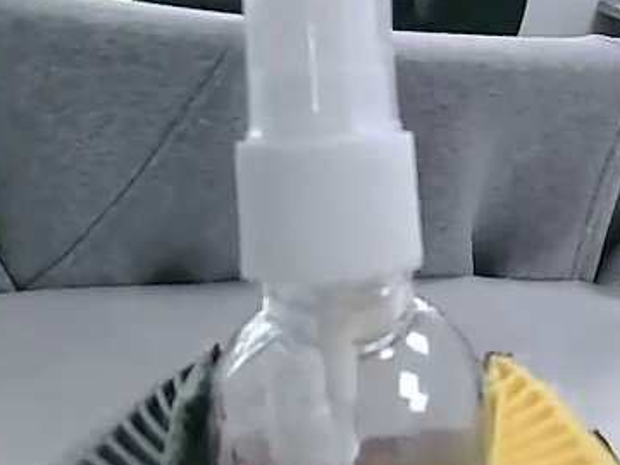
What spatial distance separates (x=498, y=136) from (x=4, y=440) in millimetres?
339

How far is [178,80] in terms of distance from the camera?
0.46 meters

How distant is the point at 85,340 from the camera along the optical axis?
0.48m

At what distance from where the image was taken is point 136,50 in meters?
0.45

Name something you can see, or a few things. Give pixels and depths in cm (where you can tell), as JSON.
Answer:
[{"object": "grey padded backrest", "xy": [19, 143], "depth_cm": 47.9}, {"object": "clear bottle", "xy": [345, 440]}]

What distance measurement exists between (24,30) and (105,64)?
0.05 m

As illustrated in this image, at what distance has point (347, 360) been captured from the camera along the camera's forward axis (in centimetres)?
10.4

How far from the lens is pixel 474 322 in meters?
0.51

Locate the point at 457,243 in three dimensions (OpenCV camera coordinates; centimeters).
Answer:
(10.2, 0.8, 53.7)

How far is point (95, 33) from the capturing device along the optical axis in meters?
0.45

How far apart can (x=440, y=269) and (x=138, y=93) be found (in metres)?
0.24

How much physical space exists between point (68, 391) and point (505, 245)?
1.001ft

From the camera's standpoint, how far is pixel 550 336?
0.50 metres

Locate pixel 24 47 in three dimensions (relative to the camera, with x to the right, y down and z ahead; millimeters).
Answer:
(-166, -108, 452)

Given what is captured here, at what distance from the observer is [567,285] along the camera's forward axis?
0.56 m
